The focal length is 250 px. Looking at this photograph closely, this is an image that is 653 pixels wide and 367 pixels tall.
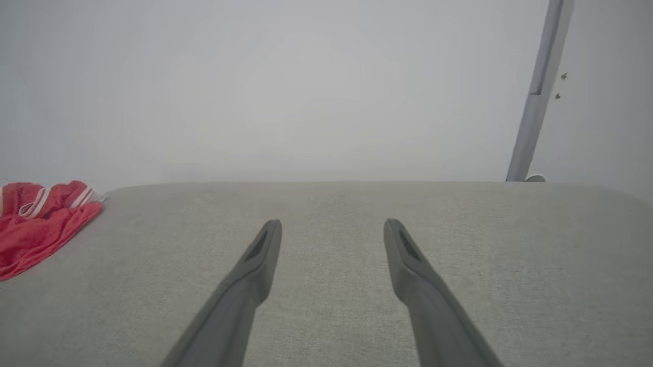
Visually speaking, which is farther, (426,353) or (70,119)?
(70,119)

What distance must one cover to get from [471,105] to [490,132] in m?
0.074

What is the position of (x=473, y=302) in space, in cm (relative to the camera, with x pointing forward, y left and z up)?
(22.2, -13.3, -10.9)

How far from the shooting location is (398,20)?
1.479 ft

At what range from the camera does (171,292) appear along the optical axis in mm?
282

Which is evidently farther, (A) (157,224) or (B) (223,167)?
(B) (223,167)

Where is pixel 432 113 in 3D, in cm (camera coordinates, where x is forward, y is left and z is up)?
(51.8, -22.2, 14.1)

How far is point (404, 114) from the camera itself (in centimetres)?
53.0

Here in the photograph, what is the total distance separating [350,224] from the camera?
13.13 inches

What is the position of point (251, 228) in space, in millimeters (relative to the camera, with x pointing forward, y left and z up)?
(354, 104, -66)

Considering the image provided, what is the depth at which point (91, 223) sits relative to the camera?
460 millimetres

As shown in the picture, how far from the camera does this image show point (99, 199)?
53.6 centimetres

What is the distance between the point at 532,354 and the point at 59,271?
574mm

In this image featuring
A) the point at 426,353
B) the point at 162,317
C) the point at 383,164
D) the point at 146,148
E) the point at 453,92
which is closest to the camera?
the point at 426,353

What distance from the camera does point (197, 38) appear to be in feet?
1.740

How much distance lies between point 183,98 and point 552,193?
2.469 ft

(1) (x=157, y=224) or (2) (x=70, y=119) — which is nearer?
(1) (x=157, y=224)

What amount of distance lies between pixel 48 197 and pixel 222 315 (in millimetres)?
629

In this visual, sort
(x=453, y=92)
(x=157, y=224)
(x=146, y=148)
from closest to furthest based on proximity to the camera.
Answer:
1. (x=157, y=224)
2. (x=453, y=92)
3. (x=146, y=148)

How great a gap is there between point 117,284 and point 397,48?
57.8 cm

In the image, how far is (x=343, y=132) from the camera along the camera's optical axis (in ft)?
1.880

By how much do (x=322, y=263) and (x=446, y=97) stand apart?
0.419 meters

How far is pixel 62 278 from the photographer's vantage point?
1.102ft
